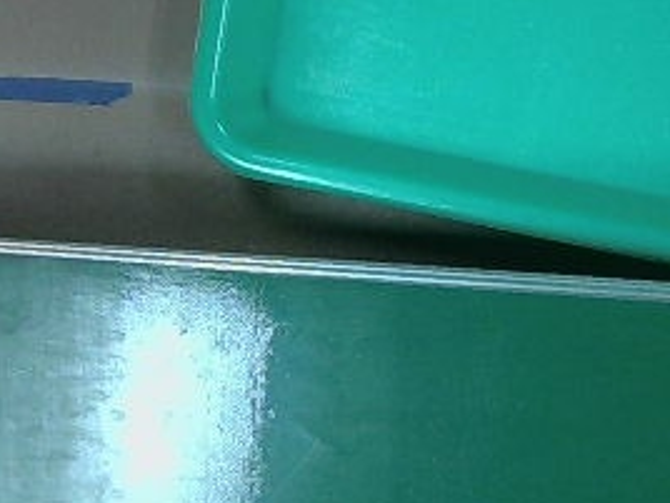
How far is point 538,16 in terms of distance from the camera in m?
0.433

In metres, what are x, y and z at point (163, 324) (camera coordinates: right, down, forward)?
(-0.059, 0.025, 0.413)

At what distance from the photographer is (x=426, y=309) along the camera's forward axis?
0.391 m

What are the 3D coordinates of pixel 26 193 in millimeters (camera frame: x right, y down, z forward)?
(-127, -24, 495)

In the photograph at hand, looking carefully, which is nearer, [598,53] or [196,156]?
[598,53]

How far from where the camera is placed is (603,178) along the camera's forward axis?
437 mm

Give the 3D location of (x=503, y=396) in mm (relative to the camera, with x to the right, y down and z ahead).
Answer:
(57, 49, 390)

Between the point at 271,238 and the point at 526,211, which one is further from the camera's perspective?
the point at 271,238

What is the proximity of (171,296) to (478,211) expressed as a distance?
115 millimetres

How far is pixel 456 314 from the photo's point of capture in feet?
1.278

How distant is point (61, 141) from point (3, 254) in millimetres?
80

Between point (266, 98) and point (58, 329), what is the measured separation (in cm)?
11.7

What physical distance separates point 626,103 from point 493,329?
4.28 inches

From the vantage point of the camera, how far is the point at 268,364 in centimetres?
40.7

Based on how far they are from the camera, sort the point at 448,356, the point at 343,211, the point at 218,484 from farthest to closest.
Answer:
1. the point at 343,211
2. the point at 218,484
3. the point at 448,356

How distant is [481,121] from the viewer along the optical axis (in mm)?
444

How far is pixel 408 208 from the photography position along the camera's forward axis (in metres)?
0.434

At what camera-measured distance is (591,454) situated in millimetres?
387

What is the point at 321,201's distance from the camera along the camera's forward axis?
466 millimetres

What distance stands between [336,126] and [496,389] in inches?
5.03

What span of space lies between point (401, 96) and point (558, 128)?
62 millimetres

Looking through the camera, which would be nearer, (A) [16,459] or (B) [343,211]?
(A) [16,459]

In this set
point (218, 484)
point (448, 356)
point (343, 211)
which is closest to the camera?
point (448, 356)
